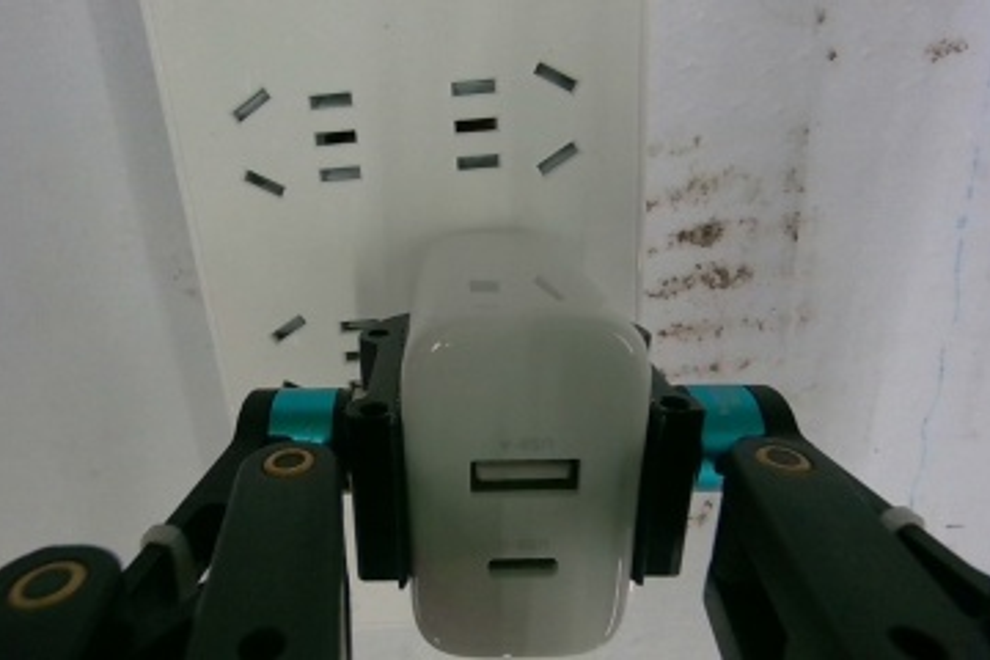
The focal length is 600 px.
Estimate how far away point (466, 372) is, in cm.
7.1
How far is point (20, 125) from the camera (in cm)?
13.6
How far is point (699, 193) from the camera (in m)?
0.135
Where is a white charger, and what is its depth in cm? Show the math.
Position in the image: (523, 369)
Edge pixels: (405, 444), (642, 444)
Size in pixels = 642 − 405 = 237 px
Real size ≈ 3.0 cm
Depth = focal length × real size / size in pixels = 600 × 3.0 / 237 = 7.6 cm
